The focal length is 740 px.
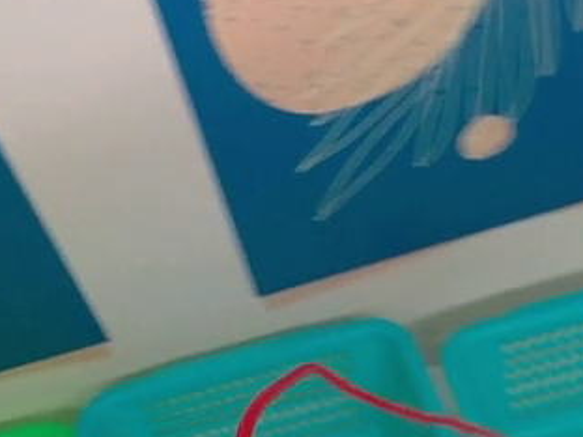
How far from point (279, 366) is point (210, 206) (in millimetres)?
142

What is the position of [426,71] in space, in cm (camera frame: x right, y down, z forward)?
(8.6, -9.4, 49.0)

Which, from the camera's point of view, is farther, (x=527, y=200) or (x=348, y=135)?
(x=527, y=200)

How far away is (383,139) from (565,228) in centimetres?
18.4

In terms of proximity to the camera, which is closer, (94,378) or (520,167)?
(520,167)

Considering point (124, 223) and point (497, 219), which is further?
point (497, 219)

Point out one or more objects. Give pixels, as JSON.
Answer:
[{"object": "red wire", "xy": [404, 411]}]

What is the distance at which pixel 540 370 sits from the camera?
56.0 cm

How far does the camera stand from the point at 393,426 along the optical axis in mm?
575

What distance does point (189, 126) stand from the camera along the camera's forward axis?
477 millimetres

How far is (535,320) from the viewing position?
1.763 feet

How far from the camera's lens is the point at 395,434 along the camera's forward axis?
0.57m

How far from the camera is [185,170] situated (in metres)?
0.50

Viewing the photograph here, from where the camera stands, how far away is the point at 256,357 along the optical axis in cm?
56.4

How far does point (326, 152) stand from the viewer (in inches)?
20.10

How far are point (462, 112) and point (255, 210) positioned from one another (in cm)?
15.6

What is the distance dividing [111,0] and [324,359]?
306mm

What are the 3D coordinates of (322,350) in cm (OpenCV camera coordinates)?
(2.3, 10.2, 56.6)
